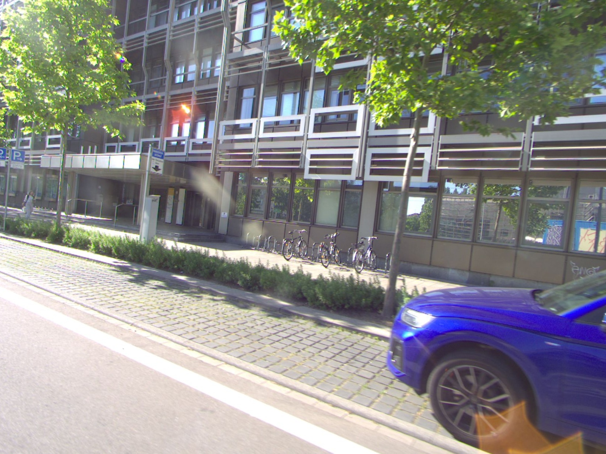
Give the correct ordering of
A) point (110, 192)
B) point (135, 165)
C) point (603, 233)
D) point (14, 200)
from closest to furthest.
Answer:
1. point (603, 233)
2. point (135, 165)
3. point (110, 192)
4. point (14, 200)

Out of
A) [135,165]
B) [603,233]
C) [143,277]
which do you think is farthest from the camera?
[135,165]

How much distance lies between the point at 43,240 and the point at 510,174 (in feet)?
50.0

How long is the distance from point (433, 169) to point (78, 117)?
1168cm

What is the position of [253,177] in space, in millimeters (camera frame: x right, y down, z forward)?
(-2526, -2445, 19228)

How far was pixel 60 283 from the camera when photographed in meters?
6.88

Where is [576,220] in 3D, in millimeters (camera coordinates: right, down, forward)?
(7888, -163, 10943)

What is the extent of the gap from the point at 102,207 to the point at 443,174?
20.1m

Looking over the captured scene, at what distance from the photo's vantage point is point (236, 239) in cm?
1785

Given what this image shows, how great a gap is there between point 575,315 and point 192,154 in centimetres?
2152

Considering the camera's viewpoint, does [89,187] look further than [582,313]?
Yes

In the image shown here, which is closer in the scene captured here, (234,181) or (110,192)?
(234,181)

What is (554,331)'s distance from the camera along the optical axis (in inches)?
110

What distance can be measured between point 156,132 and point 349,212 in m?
17.3

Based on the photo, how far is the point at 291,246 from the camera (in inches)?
539

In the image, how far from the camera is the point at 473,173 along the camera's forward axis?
12.4 m

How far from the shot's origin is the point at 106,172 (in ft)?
66.6

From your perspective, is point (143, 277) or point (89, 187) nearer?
point (143, 277)

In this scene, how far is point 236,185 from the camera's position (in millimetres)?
18244

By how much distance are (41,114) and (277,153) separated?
26.2 feet

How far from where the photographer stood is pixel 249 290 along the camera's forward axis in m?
7.69

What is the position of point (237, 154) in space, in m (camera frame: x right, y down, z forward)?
(-2.89, -3.09, 16.54)

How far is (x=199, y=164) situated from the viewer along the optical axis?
75.5 feet
